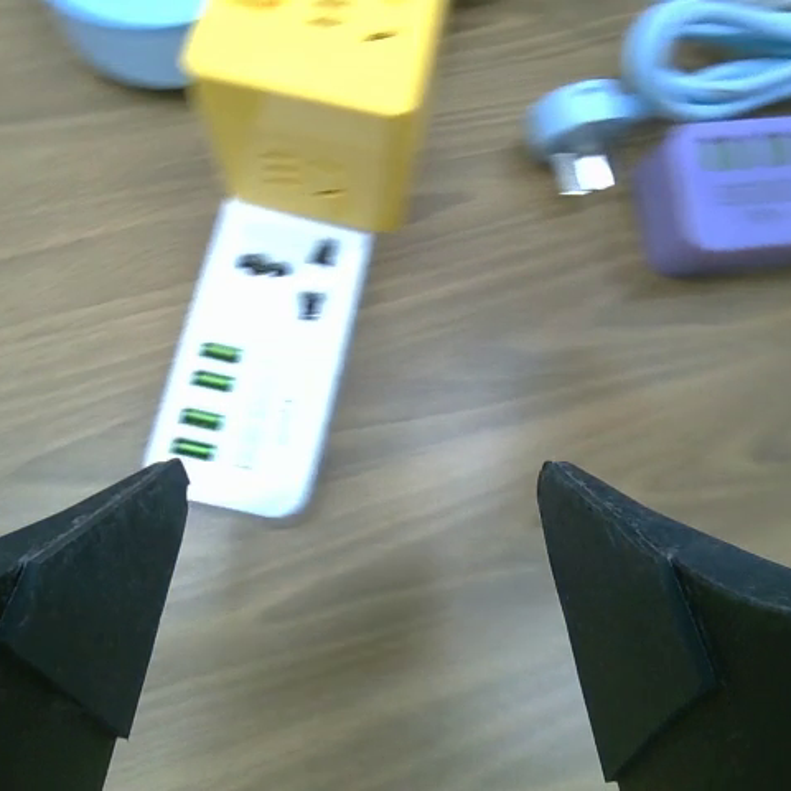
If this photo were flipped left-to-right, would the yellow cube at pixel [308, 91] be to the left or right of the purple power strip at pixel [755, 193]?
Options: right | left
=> right
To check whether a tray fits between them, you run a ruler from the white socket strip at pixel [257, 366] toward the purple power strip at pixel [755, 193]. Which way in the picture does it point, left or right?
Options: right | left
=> right
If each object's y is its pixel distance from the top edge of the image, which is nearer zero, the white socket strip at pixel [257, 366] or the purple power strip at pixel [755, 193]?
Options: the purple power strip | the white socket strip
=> the purple power strip
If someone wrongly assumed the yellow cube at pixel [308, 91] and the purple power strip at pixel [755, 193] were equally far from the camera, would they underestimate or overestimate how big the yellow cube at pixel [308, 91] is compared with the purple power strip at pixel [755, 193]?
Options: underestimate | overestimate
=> overestimate
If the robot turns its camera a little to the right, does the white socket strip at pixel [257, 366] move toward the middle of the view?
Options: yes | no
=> no
